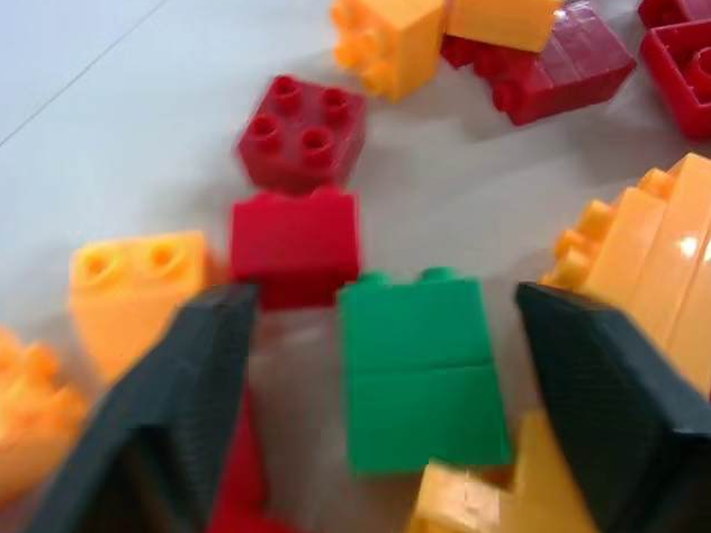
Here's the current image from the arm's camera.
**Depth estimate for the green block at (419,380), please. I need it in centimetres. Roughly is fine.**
Somewhere near 9cm.

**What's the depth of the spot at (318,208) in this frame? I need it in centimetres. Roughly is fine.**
The spot at (318,208) sits about 11cm away.

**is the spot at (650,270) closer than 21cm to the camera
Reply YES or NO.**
YES.

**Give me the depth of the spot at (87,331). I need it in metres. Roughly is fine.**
The depth is 0.10m.

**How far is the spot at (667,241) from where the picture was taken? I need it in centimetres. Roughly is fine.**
9cm.

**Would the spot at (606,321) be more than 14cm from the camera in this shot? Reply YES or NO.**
NO.

